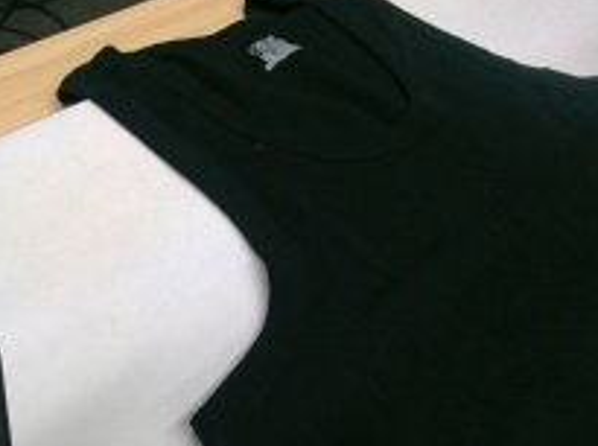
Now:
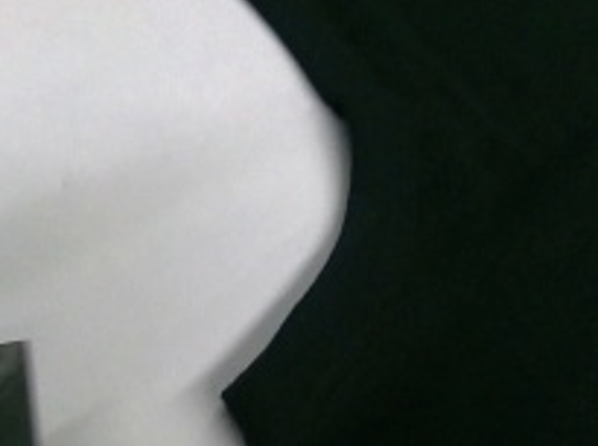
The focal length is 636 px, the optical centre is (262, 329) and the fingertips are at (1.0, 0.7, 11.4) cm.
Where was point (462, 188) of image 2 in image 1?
[339, 296]
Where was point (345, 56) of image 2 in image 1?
[270, 226]
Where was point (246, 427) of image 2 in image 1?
[203, 437]
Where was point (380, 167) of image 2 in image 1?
[286, 292]
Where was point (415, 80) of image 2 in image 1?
[313, 233]
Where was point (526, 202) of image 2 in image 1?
[383, 298]
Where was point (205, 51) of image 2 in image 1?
[187, 235]
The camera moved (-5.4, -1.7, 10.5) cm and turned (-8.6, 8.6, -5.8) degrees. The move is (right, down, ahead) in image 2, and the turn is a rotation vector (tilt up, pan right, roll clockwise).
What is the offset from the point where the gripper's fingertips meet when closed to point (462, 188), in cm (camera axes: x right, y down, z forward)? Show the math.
Same point in image 1: (339, 296)
Lens distortion: small
Without the rotation = (339, 296) rotated by (8.6, -8.6, 5.8) degrees = (252, 203)
Disparity in x = 252 - 462 = -210 px
Pixels from centre = 252 - 262 = -10 px
Depth = (focal length · move right - pixels from centre · move ahead) / disparity = (636 · (-5.4) - (-10) · 10.5) / (-210) = (-3434.4 - (-105)) / (-210) = -3329.4 / (-210) = 15.9 cm
Right of the camera = (x - centre x) · depth / focal length = (462 - 262) · 15.9 / 636 = 5.0 cm
Down from the camera = (y - centre y) · depth / focal length = (188 - 329) · 15.9 / 636 = -3.5 cm
From the fingertips = (right, down, depth) - fingertips = (5.0, -3.5, 15.9) - (1.0, 0.7, 11.4) = (4.0, -4.2, 4.5) cm
Between the fingers? no
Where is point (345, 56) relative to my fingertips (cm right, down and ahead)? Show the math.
Same point in image 1: (270, 226)
Lens distortion: small
Without the rotation = (270, 226) rotated by (8.6, -8.6, 5.8) degrees = (188, 120)
Disparity in x = 188 - 345 = -157 px
Pixels from centre = 188 - 262 = -74 px
Depth = (focal length · move right - pixels from centre · move ahead) / disparity = (636 · (-5.4) - (-74) · 10.5) / (-157) = (-3434.4 - (-777)) / (-157) = -2657.4 / (-157) = 16.9 cm
Right of the camera = (x - centre x) · depth / focal length = (345 - 262) · 16.9 / 636 = 2.2 cm
Down from the camera = (y - centre y) · depth / focal length = (56 - 329) · 16.9 / 636 = -7.3 cm
From the fingertips = (right, down, depth) - fingertips = (2.2, -7.3, 16.9) - (1.0, 0.7, 11.4) = (1.2, -8.0, 5.5) cm
Between the fingers? no
